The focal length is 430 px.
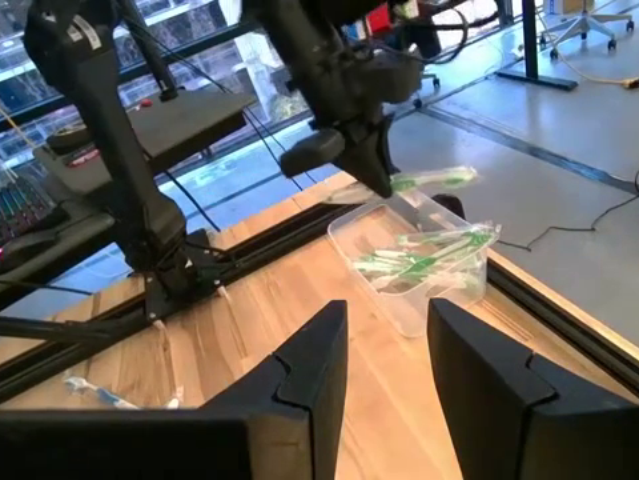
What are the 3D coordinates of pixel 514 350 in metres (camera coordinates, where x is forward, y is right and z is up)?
(0.072, 0.034, -0.019)

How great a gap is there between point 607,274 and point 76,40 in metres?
1.686

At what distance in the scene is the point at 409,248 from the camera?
580mm

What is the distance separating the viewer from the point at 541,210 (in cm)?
188.1

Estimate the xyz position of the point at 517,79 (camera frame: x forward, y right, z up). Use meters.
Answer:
(3.130, 1.500, 1.216)

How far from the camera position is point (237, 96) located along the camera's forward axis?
116.1 centimetres

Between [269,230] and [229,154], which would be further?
[229,154]

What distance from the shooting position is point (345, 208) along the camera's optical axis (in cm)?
76.6

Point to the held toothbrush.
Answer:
[435, 179]

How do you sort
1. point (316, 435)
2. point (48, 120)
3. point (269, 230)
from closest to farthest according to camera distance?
point (316, 435)
point (269, 230)
point (48, 120)

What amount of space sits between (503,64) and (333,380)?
12.687 feet

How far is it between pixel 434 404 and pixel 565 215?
1.704m

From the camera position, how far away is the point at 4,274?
0.860 metres

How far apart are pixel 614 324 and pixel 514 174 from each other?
1070mm

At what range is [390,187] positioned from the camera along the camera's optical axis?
434 mm

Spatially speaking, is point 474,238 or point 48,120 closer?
point 474,238

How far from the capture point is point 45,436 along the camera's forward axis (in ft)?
0.117

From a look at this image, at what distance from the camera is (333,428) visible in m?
0.078
